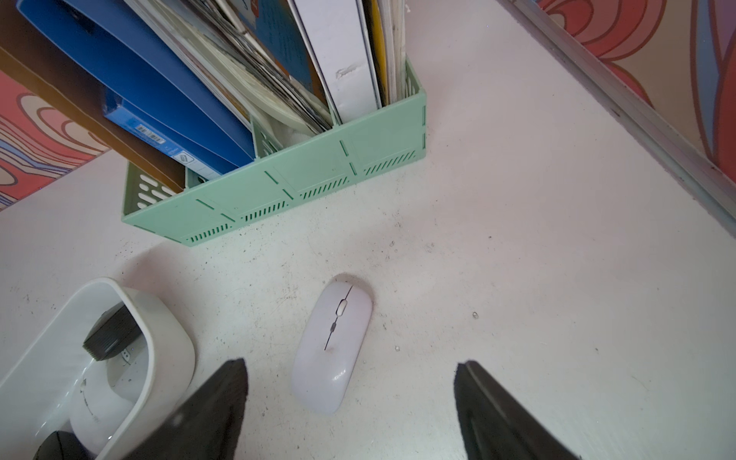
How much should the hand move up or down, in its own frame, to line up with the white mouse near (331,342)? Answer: 0.108m down
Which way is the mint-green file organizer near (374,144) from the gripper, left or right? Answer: right
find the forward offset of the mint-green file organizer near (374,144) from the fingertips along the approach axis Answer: about 0.209m
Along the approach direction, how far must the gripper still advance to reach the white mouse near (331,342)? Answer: about 0.109m
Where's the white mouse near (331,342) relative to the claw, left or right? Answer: left
